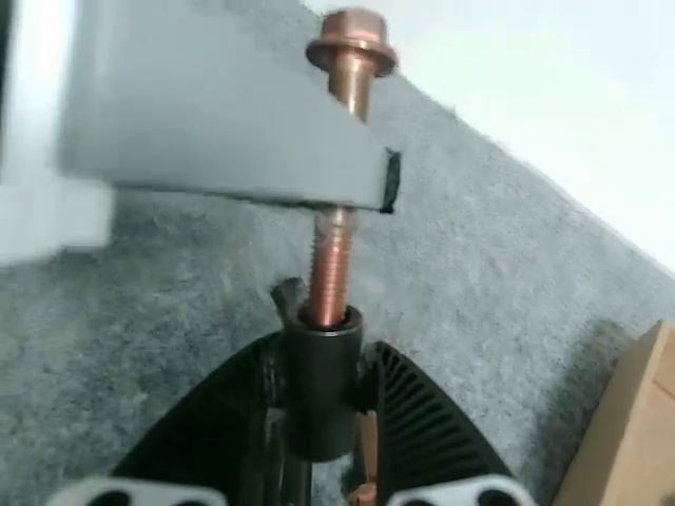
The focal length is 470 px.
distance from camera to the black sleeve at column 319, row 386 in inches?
4.4
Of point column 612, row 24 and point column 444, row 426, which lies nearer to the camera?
point column 444, row 426
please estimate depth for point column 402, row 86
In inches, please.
19.0
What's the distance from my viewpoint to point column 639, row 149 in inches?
15.5
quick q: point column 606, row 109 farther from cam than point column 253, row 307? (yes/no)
yes
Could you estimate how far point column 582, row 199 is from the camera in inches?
17.3
